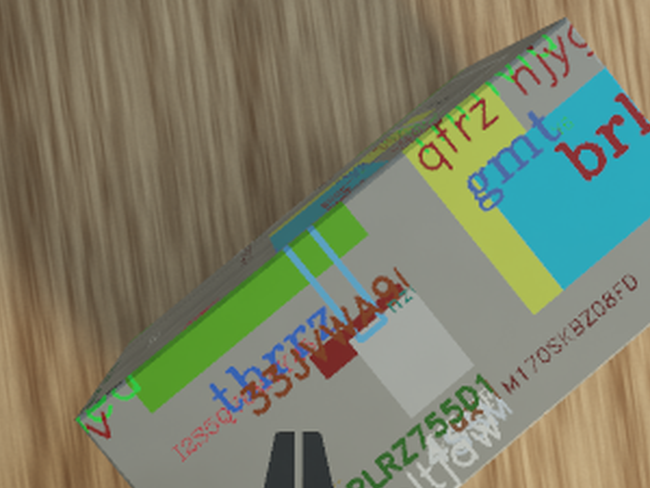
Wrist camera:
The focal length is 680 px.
So how far is the box at (412, 309) from point (466, 404)? Tell me briefly.
Close to 0.8 inches.
Find the depth of the box at (412, 309). Tell me briefly.
Somewhere near 4.8 inches.
Compare the depth of point (161, 170) and point (466, 404); which is closer to the camera? Tell me briefly.
That's point (466, 404).
How far back from the lens is point (594, 215)? Tell me briefly.
4.9 inches, roughly.
What's the 3D distance point (594, 215) to point (538, 124)? Tell me briefly.
About 0.8 inches, straight-line.
Depth order question: does point (538, 124) come after point (274, 222) going away from the camera? Return a boolean.
false
